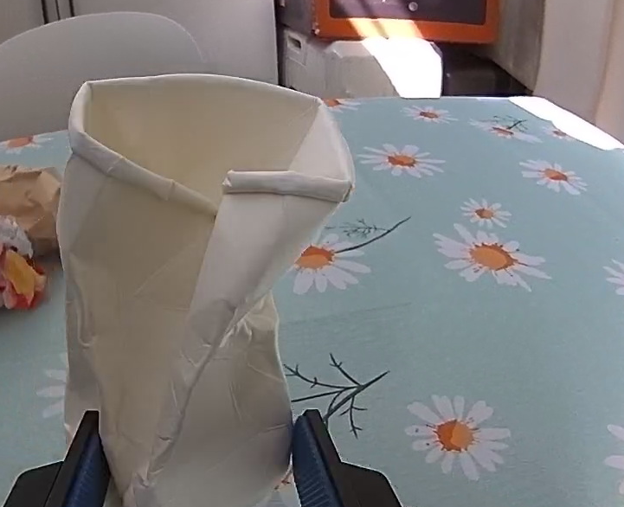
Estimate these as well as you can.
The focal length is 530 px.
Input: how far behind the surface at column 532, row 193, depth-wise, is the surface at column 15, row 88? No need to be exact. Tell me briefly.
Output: Around 15 in, I think.
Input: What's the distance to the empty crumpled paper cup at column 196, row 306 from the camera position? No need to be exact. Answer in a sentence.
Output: It's 3 in away.
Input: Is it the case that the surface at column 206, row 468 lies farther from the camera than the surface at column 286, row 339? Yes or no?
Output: no
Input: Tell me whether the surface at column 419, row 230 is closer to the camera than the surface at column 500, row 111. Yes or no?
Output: yes
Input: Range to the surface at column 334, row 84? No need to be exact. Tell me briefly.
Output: Maybe 41 in.
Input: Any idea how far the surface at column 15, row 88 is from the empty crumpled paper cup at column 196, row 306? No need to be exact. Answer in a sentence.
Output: The distance is about 34 in.
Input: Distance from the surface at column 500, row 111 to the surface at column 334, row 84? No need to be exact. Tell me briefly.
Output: Roughly 21 in in a straight line.
